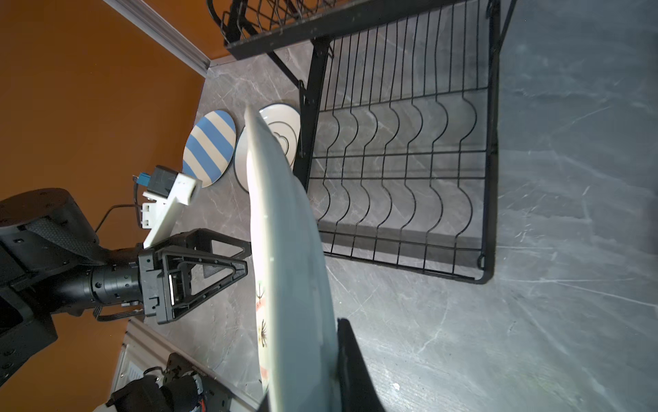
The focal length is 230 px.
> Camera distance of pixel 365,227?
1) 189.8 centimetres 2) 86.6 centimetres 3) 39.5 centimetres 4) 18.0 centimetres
3) 39.5 centimetres
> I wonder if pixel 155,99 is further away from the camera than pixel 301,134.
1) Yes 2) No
1) Yes
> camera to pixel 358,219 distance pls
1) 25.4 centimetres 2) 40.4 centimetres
2) 40.4 centimetres
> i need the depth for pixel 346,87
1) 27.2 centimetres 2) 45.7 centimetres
2) 45.7 centimetres
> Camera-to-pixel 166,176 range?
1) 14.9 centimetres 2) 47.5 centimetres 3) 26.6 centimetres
3) 26.6 centimetres
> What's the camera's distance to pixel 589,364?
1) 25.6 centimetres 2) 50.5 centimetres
1) 25.6 centimetres
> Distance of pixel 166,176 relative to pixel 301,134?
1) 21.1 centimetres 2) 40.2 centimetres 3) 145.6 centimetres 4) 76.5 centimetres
1) 21.1 centimetres
